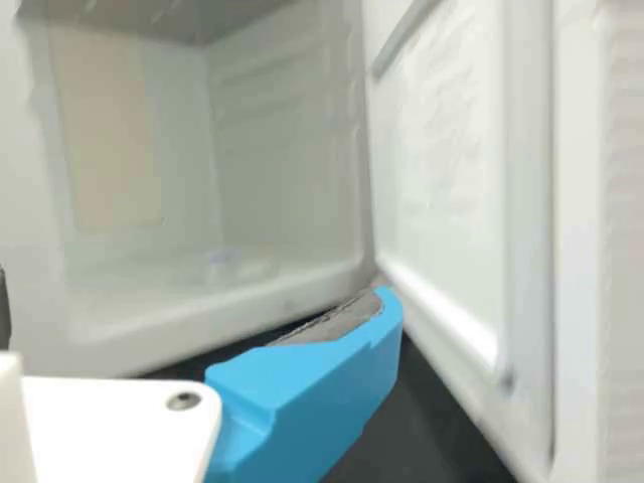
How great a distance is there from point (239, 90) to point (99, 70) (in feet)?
0.52

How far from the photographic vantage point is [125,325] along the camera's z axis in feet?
0.94

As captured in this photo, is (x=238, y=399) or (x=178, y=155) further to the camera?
(x=178, y=155)

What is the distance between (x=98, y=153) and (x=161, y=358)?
0.33 metres

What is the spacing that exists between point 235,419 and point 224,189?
1.892 ft

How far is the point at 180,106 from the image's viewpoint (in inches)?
22.52

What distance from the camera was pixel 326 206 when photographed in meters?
0.49

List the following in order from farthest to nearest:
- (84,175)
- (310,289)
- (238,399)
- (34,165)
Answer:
(84,175), (310,289), (34,165), (238,399)

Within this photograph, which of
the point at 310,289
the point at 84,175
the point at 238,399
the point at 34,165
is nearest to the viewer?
the point at 238,399

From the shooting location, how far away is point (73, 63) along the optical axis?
48.2cm

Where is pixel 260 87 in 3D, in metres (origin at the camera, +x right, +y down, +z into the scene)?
(-0.080, -0.186, 0.531)

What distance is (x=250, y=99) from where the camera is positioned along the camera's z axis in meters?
0.55

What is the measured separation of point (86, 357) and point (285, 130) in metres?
0.34

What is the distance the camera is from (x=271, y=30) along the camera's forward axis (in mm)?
495

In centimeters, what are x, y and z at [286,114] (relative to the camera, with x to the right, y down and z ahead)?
(-4.7, -14.9, 51.3)

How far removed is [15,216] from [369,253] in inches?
11.84

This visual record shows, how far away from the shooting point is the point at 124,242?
55.0 cm

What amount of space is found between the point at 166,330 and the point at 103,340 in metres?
0.04

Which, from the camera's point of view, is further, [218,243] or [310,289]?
[218,243]

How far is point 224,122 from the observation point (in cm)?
59.2

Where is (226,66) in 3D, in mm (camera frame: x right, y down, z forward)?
(-125, -220, 556)

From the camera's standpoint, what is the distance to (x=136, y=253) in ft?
1.82

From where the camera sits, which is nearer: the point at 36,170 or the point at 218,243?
the point at 36,170
